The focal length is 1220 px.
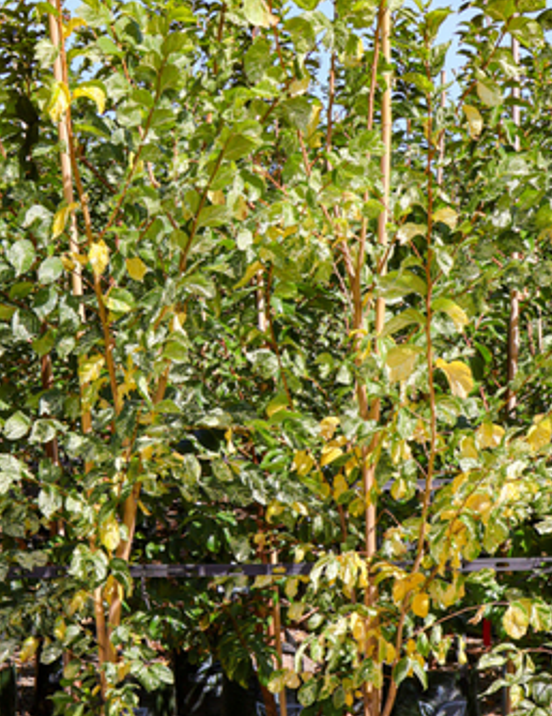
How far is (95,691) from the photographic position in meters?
2.65

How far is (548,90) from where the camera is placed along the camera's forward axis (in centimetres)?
324

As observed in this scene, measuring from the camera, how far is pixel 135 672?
2558 millimetres

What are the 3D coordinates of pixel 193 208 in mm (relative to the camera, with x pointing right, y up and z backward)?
(-151, 275, -2226)

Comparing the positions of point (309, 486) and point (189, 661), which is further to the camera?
point (189, 661)

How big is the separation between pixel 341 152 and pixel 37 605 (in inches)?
44.8

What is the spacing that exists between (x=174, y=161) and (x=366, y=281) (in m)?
0.53

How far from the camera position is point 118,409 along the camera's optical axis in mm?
2423

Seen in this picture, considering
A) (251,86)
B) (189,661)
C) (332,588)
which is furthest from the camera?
(189,661)

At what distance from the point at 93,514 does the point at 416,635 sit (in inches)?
31.2

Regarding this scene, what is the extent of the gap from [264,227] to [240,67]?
812mm

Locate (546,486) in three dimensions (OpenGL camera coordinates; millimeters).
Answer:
(521, -247, -2368)

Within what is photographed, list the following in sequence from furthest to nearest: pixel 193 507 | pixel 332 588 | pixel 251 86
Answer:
pixel 193 507 > pixel 332 588 > pixel 251 86

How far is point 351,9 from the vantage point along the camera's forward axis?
2347mm

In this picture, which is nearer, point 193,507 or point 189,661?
point 193,507

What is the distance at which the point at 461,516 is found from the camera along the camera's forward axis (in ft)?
7.69

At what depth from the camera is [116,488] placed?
7.92 ft

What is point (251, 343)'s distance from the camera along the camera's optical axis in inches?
111

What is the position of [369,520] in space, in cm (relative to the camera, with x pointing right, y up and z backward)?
(20, -35, -263)

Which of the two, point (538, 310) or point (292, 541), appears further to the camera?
point (538, 310)

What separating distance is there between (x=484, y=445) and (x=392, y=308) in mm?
474

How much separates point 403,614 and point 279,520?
1.14 feet

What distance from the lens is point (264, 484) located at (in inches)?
101
